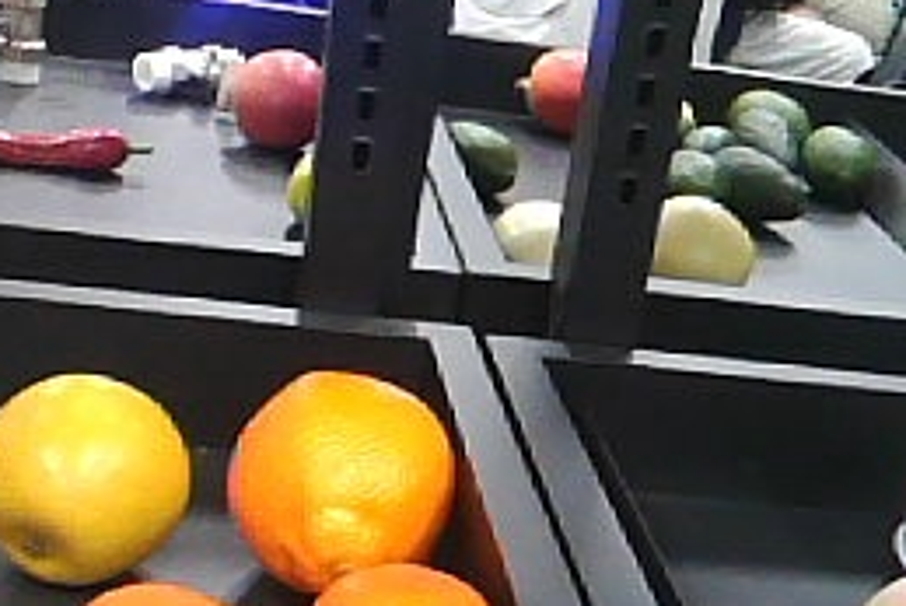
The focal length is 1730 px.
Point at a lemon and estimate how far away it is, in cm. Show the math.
Position in the image: (78, 464)
Edges: (82, 376), (82, 583)
Apparent span = 583 − 376 = 207 px
Real span ≈ 8.2 cm
Distance from the camera = focal length × real span ÷ apparent span = 1730 × 8.2 ÷ 207 = 68.5 cm
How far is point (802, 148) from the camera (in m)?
1.552
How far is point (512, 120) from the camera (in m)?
1.606
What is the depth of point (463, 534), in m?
0.705
